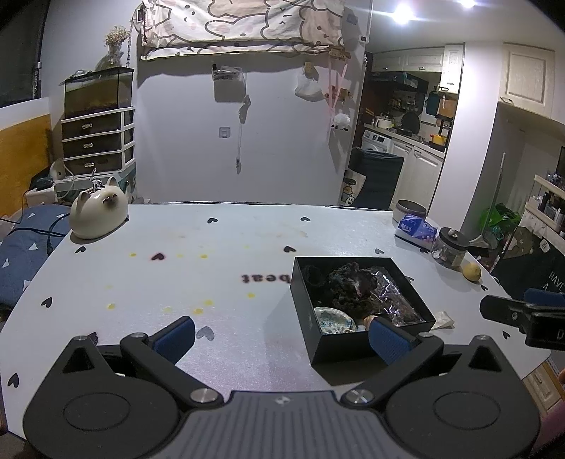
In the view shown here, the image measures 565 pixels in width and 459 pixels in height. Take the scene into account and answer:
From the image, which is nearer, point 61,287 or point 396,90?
point 61,287

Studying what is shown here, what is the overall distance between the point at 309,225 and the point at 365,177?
953mm

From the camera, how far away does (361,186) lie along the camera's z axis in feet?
4.90

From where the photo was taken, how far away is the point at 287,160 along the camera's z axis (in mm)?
1304

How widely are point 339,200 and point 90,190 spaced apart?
132.8cm

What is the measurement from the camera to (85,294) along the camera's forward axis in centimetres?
38.9

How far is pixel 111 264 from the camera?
0.47m

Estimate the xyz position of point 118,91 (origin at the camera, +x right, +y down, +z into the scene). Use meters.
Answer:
(-0.693, -0.708, 0.792)

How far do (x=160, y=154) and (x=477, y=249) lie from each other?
2181 mm

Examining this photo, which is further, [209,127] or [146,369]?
[209,127]

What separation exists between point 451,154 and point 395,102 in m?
1.72

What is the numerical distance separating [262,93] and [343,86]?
405 mm

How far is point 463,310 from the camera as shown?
474 millimetres

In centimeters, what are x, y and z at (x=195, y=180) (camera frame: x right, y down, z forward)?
(-45.1, -40.1, 128.1)

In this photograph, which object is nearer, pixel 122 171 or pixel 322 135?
pixel 122 171

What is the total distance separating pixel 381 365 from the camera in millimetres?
355

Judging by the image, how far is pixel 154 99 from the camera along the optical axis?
994mm

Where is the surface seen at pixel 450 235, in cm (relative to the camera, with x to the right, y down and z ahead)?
(44.8, -5.9, 59.7)

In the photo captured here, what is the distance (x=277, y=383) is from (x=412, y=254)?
1.687 feet

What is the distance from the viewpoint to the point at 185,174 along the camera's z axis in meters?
1.25

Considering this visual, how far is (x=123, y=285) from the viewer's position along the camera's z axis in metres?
0.43

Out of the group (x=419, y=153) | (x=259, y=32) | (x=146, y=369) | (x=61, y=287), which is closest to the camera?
(x=146, y=369)

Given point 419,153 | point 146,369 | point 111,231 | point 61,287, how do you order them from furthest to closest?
point 419,153
point 111,231
point 61,287
point 146,369
